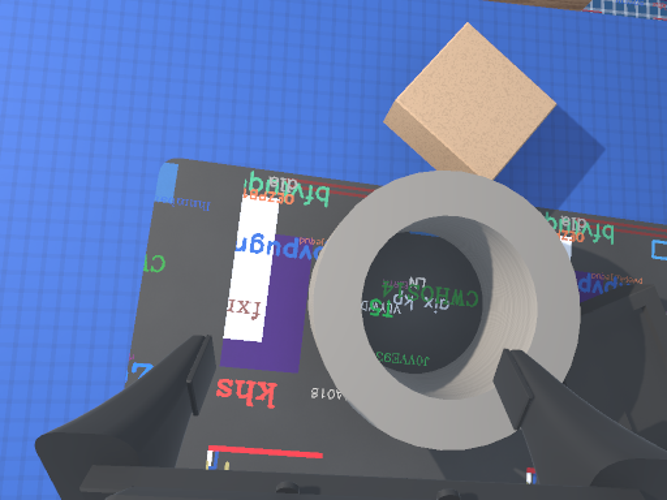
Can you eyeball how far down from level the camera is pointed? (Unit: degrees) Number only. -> 82
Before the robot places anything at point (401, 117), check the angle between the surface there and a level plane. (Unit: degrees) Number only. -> 90
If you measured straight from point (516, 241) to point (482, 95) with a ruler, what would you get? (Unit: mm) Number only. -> 79
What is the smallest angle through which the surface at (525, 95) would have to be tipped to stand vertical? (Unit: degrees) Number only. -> 90
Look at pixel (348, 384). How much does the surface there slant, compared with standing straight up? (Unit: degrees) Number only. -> 90
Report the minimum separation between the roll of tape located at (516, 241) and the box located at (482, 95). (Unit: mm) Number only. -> 8
